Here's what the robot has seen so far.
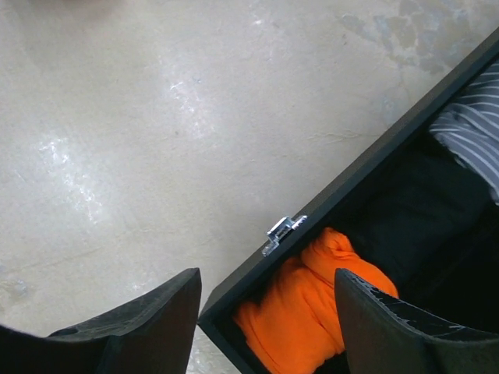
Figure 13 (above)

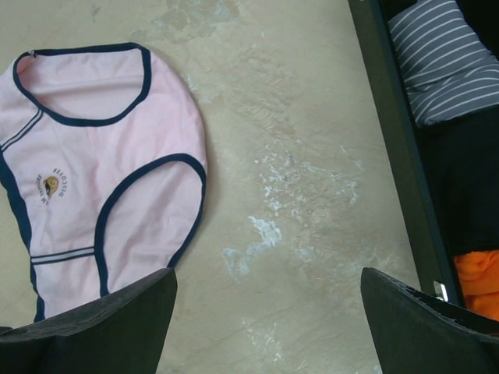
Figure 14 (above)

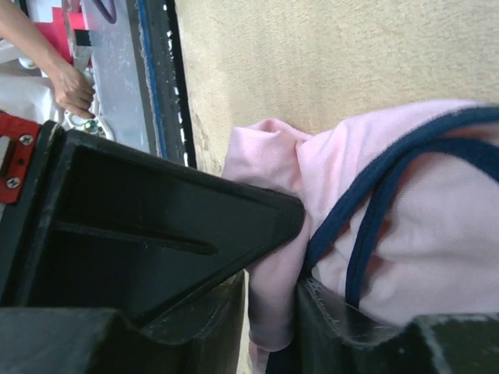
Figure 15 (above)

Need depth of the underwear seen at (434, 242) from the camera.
3.1 inches
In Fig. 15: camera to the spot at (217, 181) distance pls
4.3 inches
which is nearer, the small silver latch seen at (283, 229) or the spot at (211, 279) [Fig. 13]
the small silver latch seen at (283, 229)
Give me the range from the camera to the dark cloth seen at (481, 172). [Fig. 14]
8.0 inches
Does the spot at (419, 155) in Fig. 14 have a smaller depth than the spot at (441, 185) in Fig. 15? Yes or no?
no
